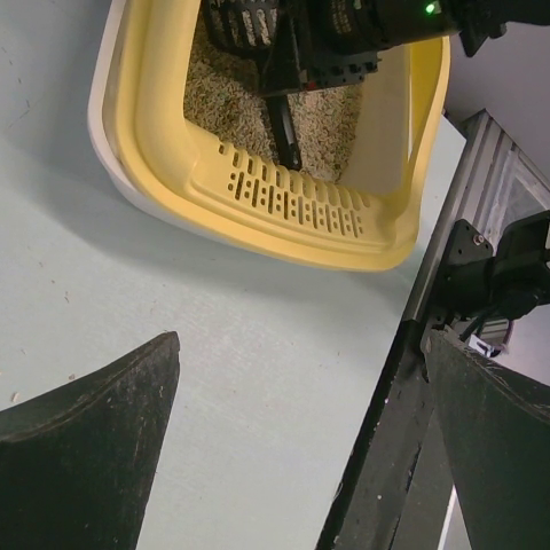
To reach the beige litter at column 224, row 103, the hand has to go left.
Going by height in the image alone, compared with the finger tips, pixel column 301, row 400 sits lower.
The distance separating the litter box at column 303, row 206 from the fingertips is 0.201 meters.
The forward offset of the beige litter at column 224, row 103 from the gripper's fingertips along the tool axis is 0.298 meters.
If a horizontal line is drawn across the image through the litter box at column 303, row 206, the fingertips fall below it.
